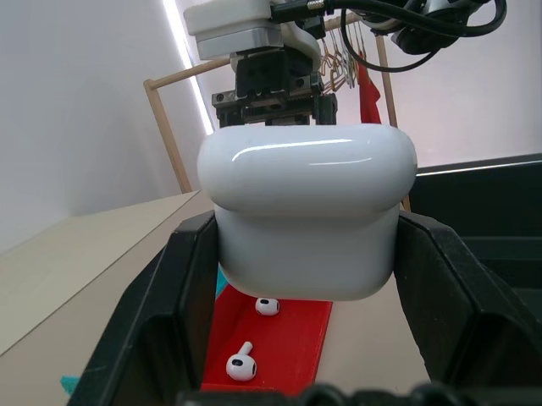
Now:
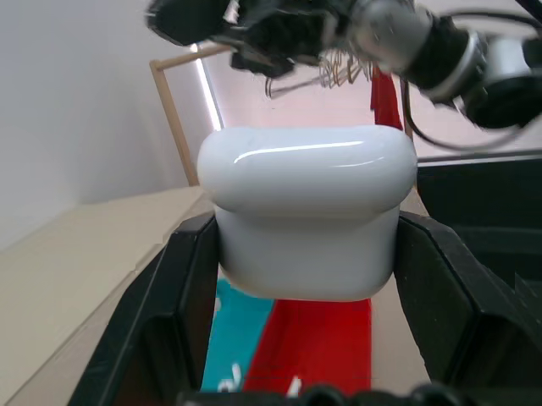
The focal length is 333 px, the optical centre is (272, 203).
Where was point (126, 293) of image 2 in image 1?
on the gripper
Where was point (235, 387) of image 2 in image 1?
hidden
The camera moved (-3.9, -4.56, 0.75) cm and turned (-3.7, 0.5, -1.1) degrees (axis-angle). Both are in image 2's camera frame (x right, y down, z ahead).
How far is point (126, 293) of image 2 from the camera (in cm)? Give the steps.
In image 1: it moves with the camera, so can't triangulate
Depth ≈ 6.5 cm
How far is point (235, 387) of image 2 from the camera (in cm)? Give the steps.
In image 1: hidden, so can't triangulate
Depth ≈ 23.1 cm
